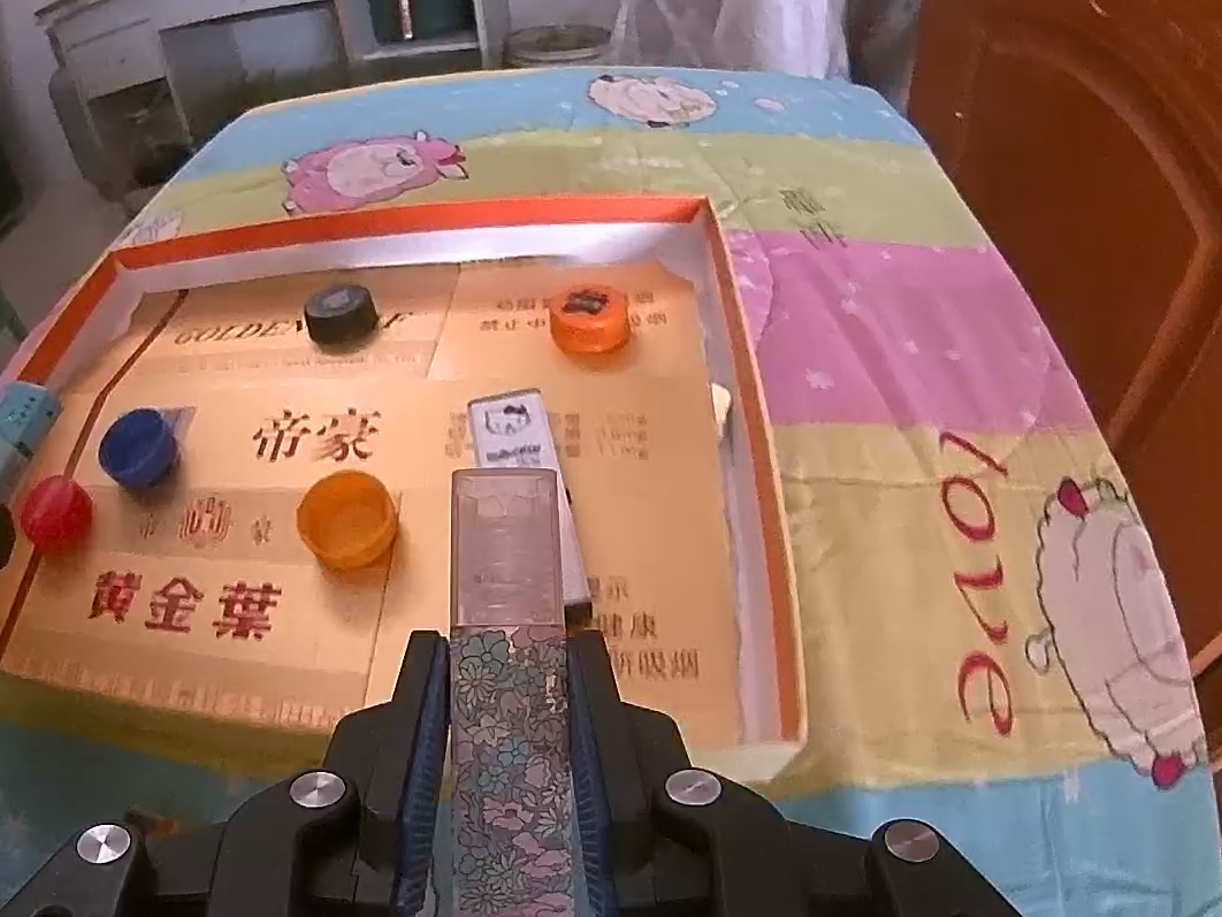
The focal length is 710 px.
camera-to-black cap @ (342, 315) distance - 11 in
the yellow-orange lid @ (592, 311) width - 1 in
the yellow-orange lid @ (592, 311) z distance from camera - 10 in
